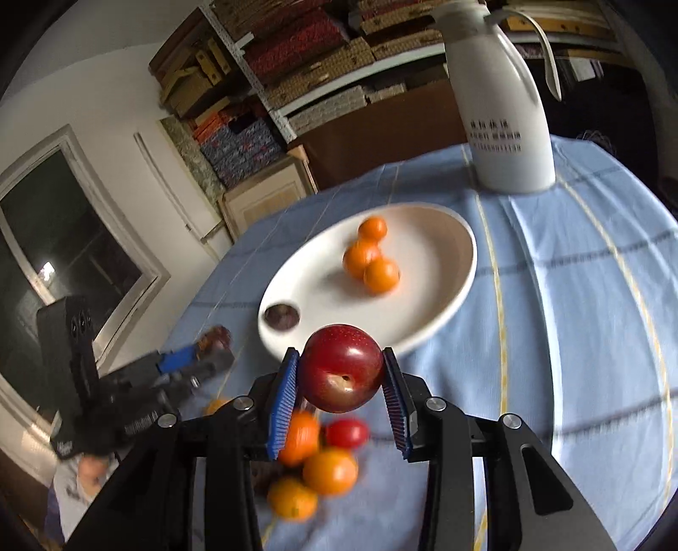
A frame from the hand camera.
Prompt: distance camera the small red fruit located at column 348, row 432
Response: Maybe 16.8 centimetres.

Prompt: From this vantage point, how far off is the red plum located at column 342, row 367?
Response: Approximately 10.5 centimetres.

Prompt: How far does the small red fruit located at column 348, row 432 sit from the red plum located at column 342, row 367?
Response: About 9.5 centimetres.

Prompt: Estimate depth: the surface at column 441, row 127.
Response: About 89.8 centimetres.

Prompt: Next, the distance between the surface at column 517, row 248 and the surface at column 473, row 176.
Response: 21.9 centimetres

Prompt: What is the depth value of the surface at column 517, row 248?
Response: I'd say 23.4 centimetres.

